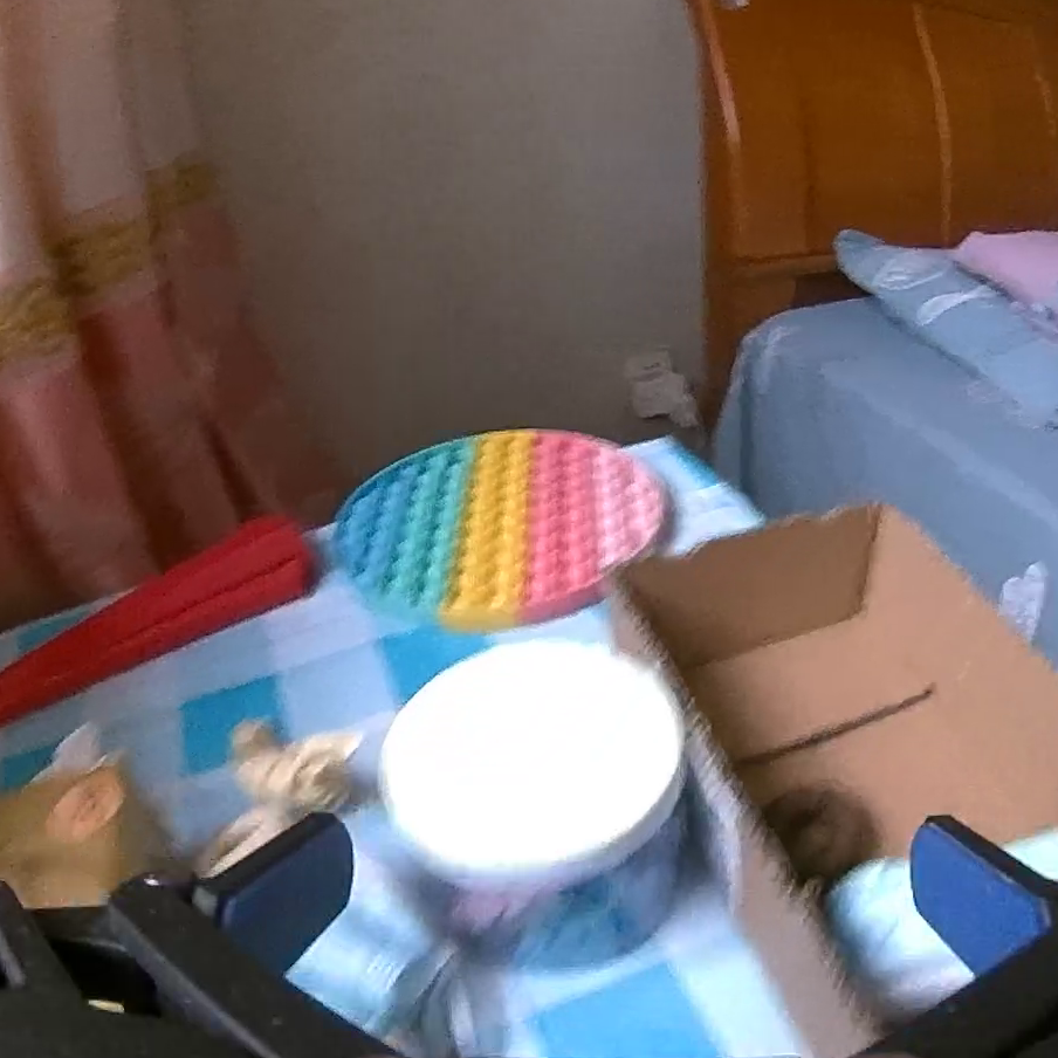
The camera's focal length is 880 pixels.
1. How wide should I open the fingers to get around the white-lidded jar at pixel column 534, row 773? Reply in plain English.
About 9.0 cm, judging by the image.
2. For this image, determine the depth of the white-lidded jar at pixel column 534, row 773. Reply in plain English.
Roughly 26.2 cm from the viewpoint.
